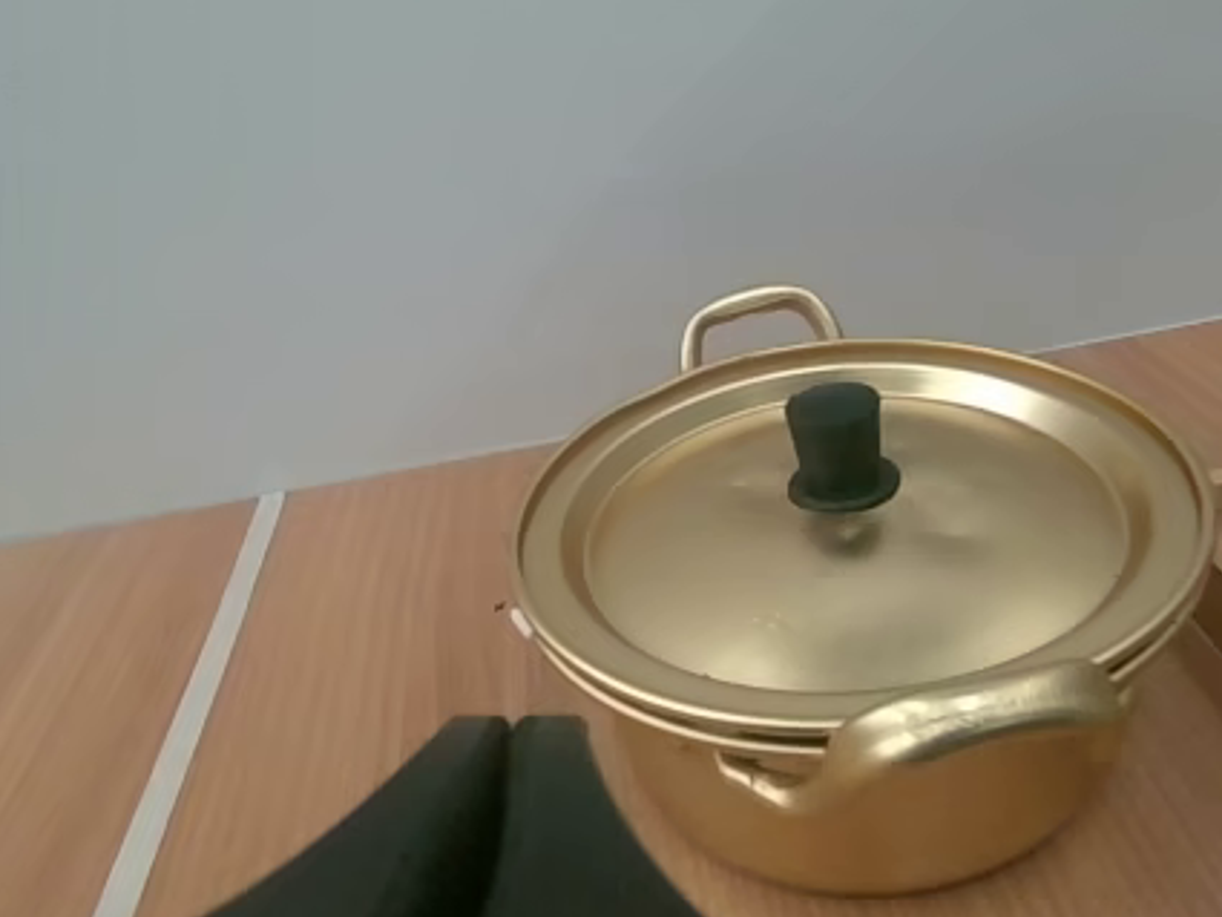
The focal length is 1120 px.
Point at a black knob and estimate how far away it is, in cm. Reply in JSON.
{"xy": [841, 478], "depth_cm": 27.0}
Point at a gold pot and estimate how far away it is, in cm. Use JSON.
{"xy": [861, 584], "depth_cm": 24.9}
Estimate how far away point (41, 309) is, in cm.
44.5
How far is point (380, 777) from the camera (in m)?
0.328
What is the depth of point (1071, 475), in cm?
28.1
